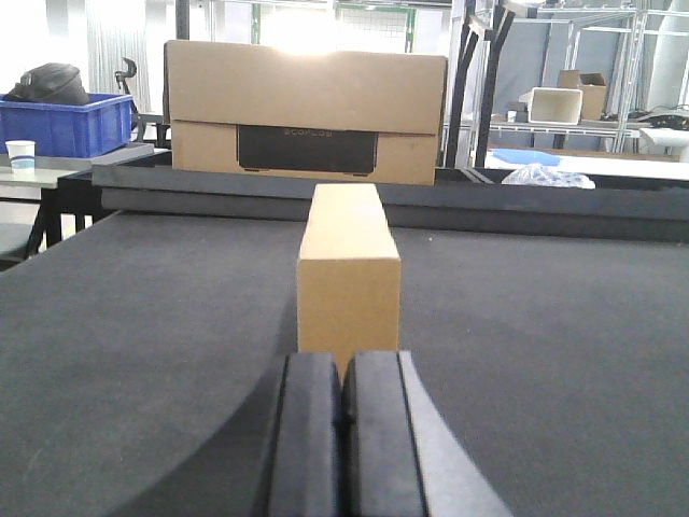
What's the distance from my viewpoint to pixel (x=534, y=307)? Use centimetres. 62.8 cm
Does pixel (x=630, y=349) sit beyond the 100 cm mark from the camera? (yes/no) No
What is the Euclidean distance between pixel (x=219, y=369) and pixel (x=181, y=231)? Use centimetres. 45.1 cm
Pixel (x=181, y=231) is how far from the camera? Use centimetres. 85.4 cm
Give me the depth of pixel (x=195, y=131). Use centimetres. 92.3 cm
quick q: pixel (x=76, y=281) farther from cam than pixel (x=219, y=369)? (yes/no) Yes
